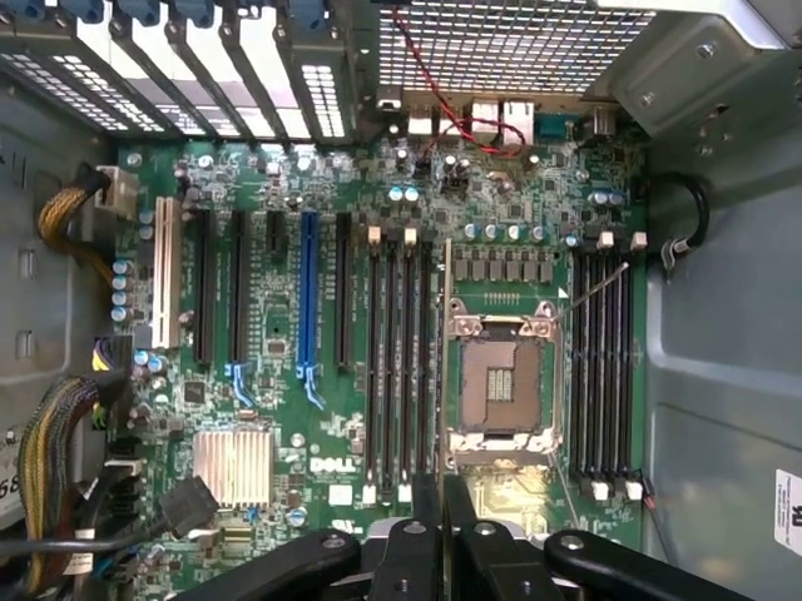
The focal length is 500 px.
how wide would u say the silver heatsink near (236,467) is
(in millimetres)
45

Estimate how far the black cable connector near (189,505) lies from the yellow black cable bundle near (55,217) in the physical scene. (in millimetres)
151

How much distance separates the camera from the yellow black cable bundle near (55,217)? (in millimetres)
224

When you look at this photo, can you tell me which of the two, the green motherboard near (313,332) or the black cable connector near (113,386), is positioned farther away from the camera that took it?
green motherboard

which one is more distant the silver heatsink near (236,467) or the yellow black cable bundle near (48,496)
silver heatsink

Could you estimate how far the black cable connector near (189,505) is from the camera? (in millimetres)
241

